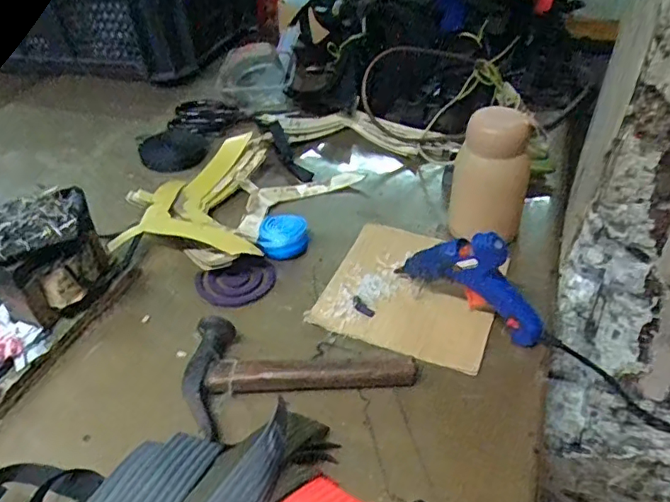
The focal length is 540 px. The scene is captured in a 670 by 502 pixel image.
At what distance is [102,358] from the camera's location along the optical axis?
48.1 cm

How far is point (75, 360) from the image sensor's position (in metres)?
0.478

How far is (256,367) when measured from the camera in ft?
1.451

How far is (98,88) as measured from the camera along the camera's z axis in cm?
98.3

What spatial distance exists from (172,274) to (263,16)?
82.1cm

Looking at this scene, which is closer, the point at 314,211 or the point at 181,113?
the point at 314,211

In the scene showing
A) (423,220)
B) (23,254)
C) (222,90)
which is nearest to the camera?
(23,254)

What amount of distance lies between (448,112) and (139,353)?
50.4cm

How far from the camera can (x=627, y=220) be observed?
15.09 inches

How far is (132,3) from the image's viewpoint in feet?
2.992

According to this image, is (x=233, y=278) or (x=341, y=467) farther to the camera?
(x=233, y=278)

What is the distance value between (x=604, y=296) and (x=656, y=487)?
0.225m

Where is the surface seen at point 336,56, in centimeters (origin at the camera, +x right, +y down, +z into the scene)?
(0.3, -32.4, 90.8)

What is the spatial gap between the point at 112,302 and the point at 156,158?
0.957 ft

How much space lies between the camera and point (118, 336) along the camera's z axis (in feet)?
1.645

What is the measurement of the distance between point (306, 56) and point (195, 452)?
2.547 feet

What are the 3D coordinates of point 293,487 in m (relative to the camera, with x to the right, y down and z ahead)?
(-0.027, 0.153, 0.350)

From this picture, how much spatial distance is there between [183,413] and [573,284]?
0.374 m

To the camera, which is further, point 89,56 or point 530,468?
point 89,56

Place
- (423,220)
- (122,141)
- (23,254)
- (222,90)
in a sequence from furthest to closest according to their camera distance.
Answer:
(222,90) → (122,141) → (423,220) → (23,254)

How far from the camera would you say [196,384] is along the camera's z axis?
1.406 ft

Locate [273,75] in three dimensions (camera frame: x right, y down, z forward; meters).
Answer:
(-0.100, -0.283, 0.874)

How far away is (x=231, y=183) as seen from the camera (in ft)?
2.175
